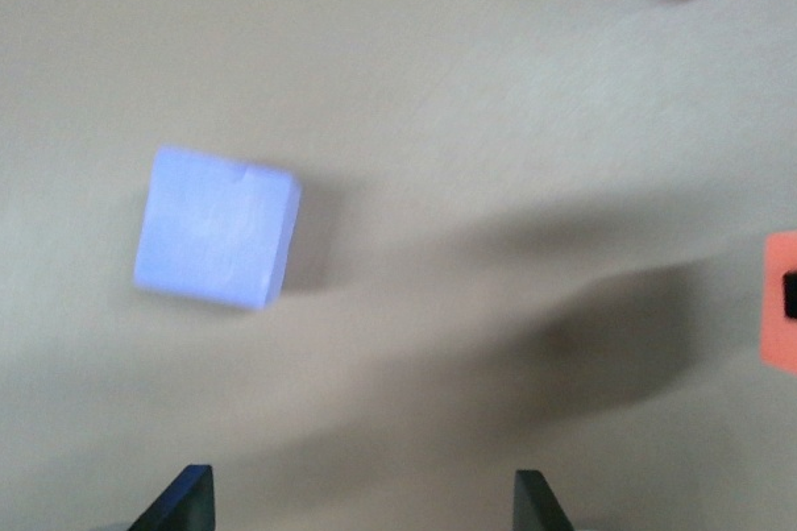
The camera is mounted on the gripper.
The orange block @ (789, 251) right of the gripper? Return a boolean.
true
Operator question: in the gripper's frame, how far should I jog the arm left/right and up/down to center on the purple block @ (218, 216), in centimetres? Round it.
It's 7 centimetres left and 9 centimetres up.
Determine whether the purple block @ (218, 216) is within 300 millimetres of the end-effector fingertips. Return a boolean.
true
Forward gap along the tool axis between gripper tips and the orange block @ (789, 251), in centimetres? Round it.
Around 8 centimetres forward.
